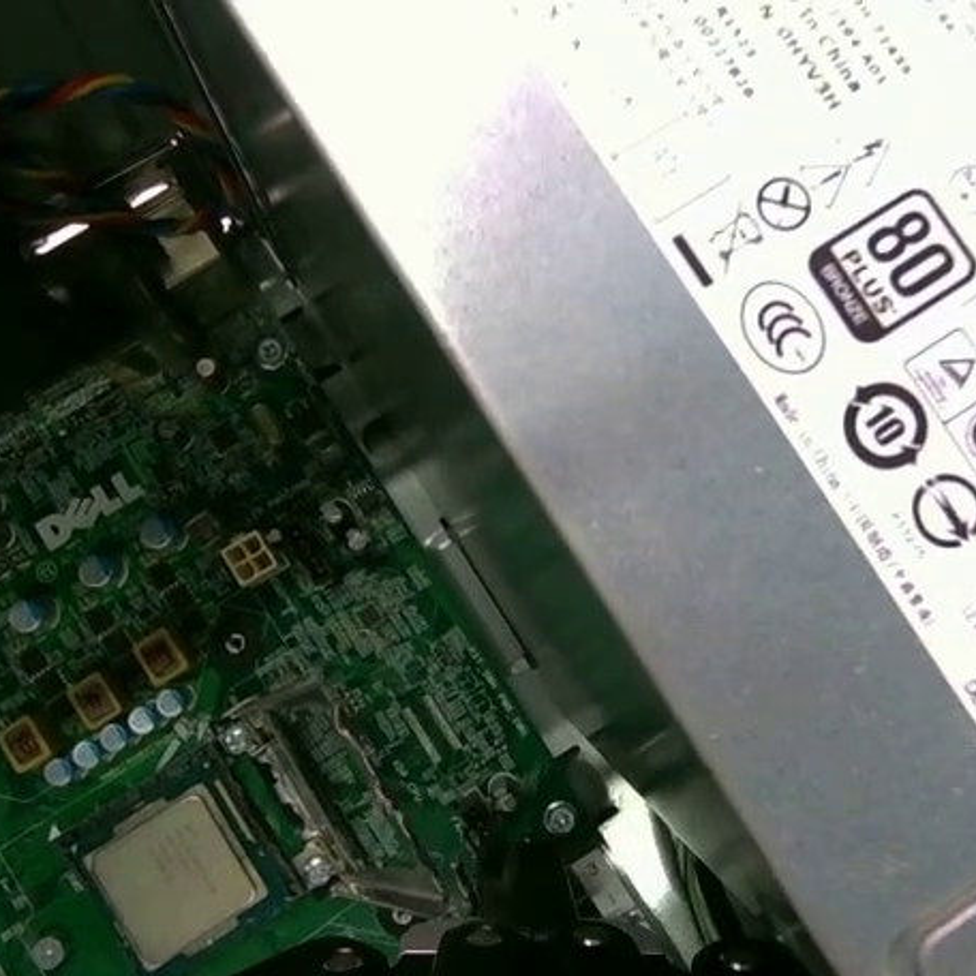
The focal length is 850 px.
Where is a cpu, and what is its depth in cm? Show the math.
Pixel: (178, 874)
Edge pixels: (136, 811), (212, 940)
Span in the image = √((212 - 136)² + (940 - 811)²) = 150 px
Real span ≈ 3.4 cm
Depth = focal length × real span / span in the image = 850 × 3.4 / 150 = 19.3 cm
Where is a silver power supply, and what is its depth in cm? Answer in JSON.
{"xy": [788, 364], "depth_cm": 6.7}
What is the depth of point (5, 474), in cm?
20.4
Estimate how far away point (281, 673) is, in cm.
20.3
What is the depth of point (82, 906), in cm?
19.7
